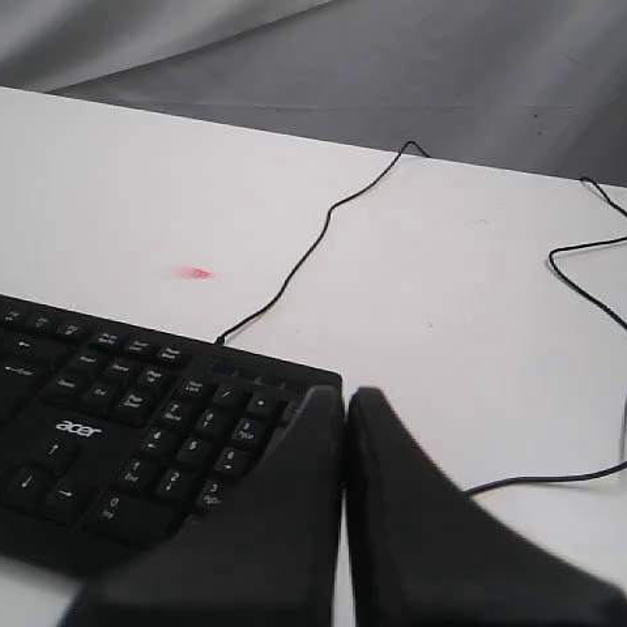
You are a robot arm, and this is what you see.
fingertip-to-keyboard at (90,419) distance: 23.7 centimeters
